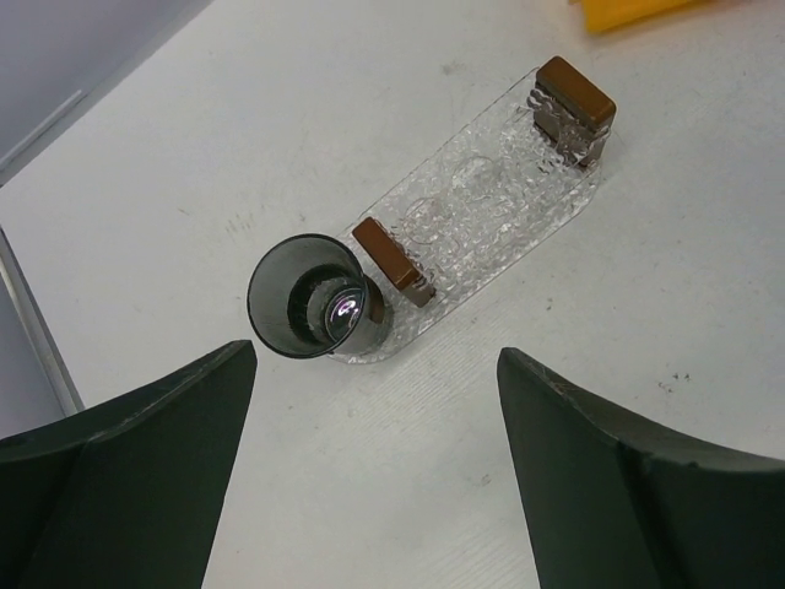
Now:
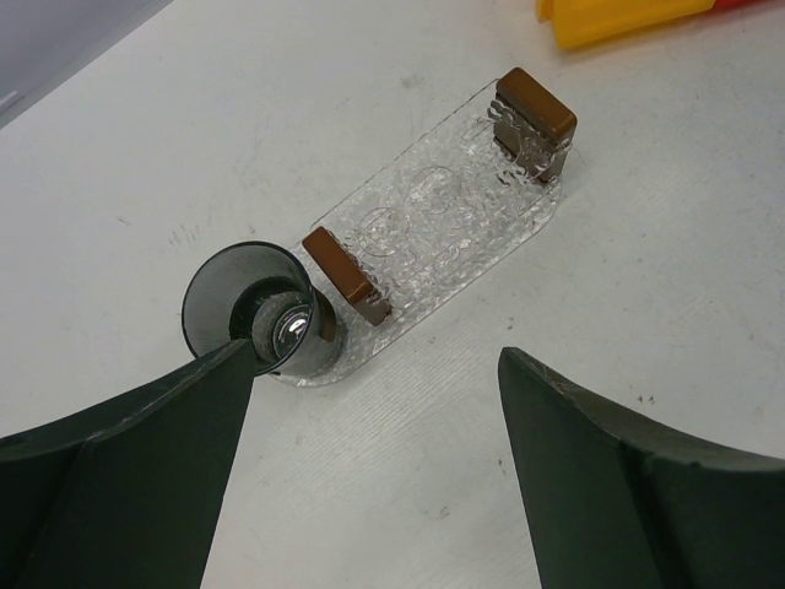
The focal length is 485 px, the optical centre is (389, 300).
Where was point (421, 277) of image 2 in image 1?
[463, 262]
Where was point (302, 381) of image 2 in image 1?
[352, 358]
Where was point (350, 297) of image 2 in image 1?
[397, 283]
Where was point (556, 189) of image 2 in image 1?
[595, 173]
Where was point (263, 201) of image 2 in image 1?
[311, 190]
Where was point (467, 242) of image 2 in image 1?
[507, 226]
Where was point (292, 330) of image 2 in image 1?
[342, 313]
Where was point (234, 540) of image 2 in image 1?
[295, 501]
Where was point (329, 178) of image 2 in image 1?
[373, 166]
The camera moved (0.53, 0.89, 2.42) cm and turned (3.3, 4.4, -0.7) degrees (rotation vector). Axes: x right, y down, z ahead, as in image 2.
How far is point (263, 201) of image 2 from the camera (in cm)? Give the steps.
Match in image 1: (311, 190)
Lens distortion: small
With the camera's turn undone = (311, 190) rotated by (-3.3, -4.4, 0.7) degrees = (275, 216)
Shift in y = 216 - 201 = 15 px
Pixels from centre = 216 - 300 = -84 px
Depth = (focal length × move down - pixels from centre × move ahead) / shift = (485 × 0.89 - (-84) × 2.42) / 15 = (431.65 - (-203.28)) / 15 = 634.93 / 15 = 42.3 cm
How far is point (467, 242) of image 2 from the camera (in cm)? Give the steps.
Match in image 1: (507, 226)
Lens distortion: small
With the camera's turn undone = (507, 226) rotated by (-3.3, -4.4, 0.7) degrees = (468, 256)
Shift in y = 256 - 242 = 14 px
Pixels from centre = 256 - 300 = -44 px
Depth = (focal length × move down - pixels from centre × move ahead) / shift = (485 × 0.89 - (-44) × 2.42) / 14 = (431.65 - (-106.48)) / 14 = 538.13 / 14 = 38.4 cm
